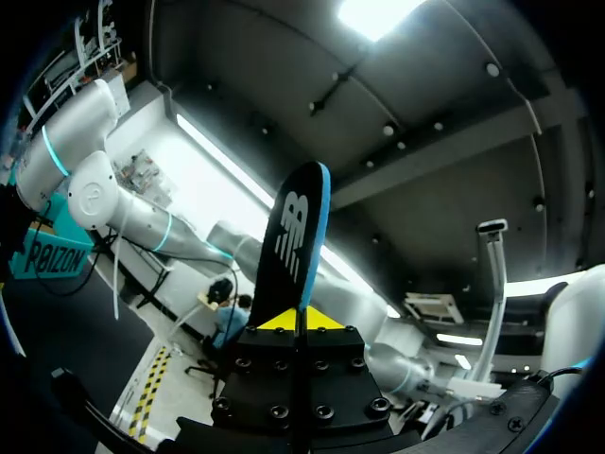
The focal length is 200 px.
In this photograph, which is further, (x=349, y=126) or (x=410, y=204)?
(x=410, y=204)

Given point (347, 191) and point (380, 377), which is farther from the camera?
point (347, 191)

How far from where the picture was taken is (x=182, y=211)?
8.870 ft

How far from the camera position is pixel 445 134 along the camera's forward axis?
125.1cm

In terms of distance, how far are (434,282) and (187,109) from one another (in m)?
5.63

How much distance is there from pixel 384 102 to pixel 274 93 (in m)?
1.53

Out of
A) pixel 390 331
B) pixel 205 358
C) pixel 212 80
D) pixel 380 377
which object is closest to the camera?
pixel 380 377

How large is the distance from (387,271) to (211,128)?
13.784 feet

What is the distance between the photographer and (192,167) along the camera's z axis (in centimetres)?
290.1

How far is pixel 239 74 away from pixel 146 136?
2.11m

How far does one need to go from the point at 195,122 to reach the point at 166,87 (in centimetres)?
110.3

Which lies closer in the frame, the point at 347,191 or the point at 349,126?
the point at 349,126

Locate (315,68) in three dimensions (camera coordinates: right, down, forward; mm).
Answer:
(126, -1884, 1717)

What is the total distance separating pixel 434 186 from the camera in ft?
6.93

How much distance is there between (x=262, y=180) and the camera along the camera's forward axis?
2.86 m

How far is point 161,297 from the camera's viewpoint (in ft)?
7.71

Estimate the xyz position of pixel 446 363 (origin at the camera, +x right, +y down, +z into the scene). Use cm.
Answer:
(477.8, 439.7, 431.1)

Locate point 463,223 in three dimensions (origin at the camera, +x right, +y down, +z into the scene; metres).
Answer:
(2.226, -0.127, 2.137)

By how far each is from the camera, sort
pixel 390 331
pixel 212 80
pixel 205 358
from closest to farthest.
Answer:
pixel 205 358
pixel 212 80
pixel 390 331

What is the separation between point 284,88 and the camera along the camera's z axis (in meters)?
2.16

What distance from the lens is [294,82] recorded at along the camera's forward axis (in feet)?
6.61

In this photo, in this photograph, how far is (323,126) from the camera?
7.771 feet

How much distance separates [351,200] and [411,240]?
1.37 meters
